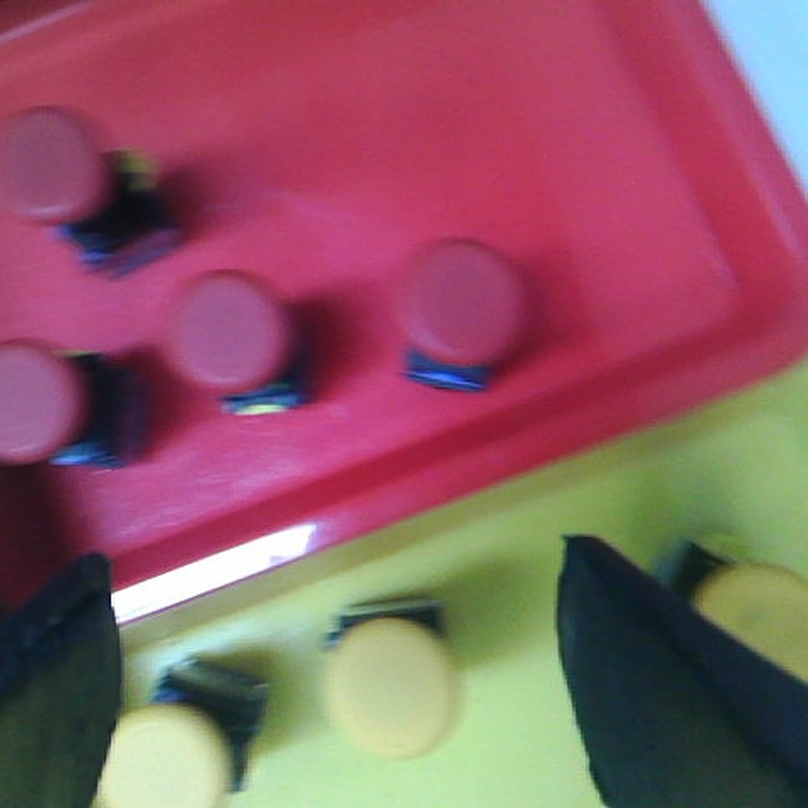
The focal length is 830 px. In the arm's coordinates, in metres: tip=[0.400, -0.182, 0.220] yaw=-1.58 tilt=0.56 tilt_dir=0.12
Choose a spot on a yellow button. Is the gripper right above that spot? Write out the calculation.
Yellow button: at (389, 677)
Where the gripper would land: (389, 570)
Offset right in the picture ≈ 0.001 m
Offset up in the picture ≈ -0.027 m
Picture right, in the arm's axes = (cos(yaw), sin(yaw)) = (cos(-1.58), sin(-1.58)) = (-0.009, -1.000)
Picture up, in the arm's axes = (-sin(yaw), cos(yaw)) = (1.000, -0.009)
Move = offset right × picture right + offset up × picture up = 0.001 × (-0.009, -1.000) + (-0.027) × (1.000, -0.009) = (-0.027, -0.001) m
New position = tip + move = (0.400, -0.182) + (-0.027, -0.001) = (0.373, -0.183) m
Length of the move = √((-0.027)² + (-0.001)²) = 0.027 m
Lined up (within 0.02 m)? 0.027 ≥ 0.02, so no
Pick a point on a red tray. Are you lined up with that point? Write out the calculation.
Red tray: at (583, 135)
Where the gripper would land: (389, 570)
Offset right in the picture ≈ 0.079 m
Offset up in the picture ≈ 0.164 m
Picture right, in the arm's axes = (cos(yaw), sin(yaw)) = (cos(-1.58), sin(-1.58)) = (-0.009, -1.000)
Picture up, in the arm's axes = (-sin(yaw), cos(yaw)) = (1.000, -0.009)
Move = offset right × picture right + offset up × picture up = 0.079 × (-0.009, -1.000) + 0.164 × (1.000, -0.009) = (0.163, -0.080) m
New position = tip + move = (0.400, -0.182) + (0.163, -0.080) = (0.563, -0.262) m
Length of the move = √(0.163² + (-0.080)²) = 0.182 m
Lined up (within 0.02 m)? 0.182 ≥ 0.02, so no
